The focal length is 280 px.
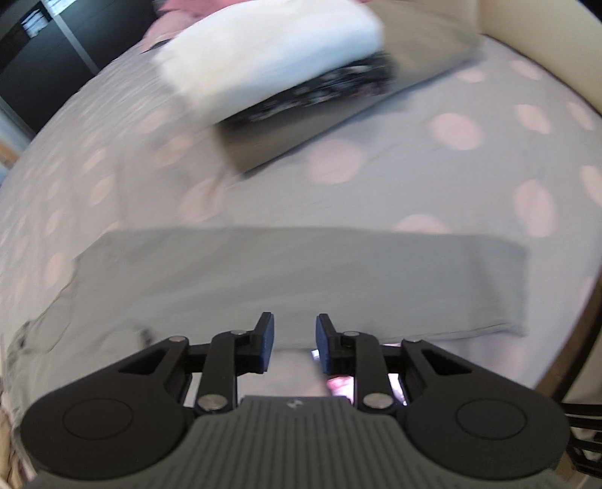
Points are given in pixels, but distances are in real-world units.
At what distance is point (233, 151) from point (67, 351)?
0.40 m

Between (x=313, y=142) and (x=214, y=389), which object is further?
(x=313, y=142)

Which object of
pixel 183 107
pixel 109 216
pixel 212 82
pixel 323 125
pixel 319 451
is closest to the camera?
pixel 319 451

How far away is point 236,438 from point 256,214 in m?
0.30

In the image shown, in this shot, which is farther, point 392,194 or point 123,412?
point 392,194

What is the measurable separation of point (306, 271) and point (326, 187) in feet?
0.35

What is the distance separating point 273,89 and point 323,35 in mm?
94

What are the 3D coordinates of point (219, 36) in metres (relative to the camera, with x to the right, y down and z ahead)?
(-0.107, -0.303, 0.298)

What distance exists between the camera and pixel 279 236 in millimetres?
314

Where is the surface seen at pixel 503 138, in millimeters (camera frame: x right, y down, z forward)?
(298, -166, 300)

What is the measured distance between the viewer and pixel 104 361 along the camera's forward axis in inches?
11.36

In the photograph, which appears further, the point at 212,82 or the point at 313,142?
the point at 313,142

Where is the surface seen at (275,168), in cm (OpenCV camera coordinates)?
(-2.5, -11.1, 35.6)

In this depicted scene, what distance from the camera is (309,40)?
0.864 ft

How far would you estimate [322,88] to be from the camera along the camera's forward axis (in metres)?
0.31

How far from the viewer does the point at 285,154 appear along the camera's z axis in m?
0.36

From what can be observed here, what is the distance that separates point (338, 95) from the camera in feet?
1.05

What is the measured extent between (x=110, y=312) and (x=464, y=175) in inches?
19.31

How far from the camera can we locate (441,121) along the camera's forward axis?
1.091 ft

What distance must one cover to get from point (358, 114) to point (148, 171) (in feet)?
1.16

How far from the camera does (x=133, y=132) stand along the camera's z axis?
0.51m

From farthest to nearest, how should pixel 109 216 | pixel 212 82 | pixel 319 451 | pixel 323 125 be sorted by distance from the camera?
1. pixel 109 216
2. pixel 323 125
3. pixel 212 82
4. pixel 319 451

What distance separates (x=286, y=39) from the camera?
0.866 ft
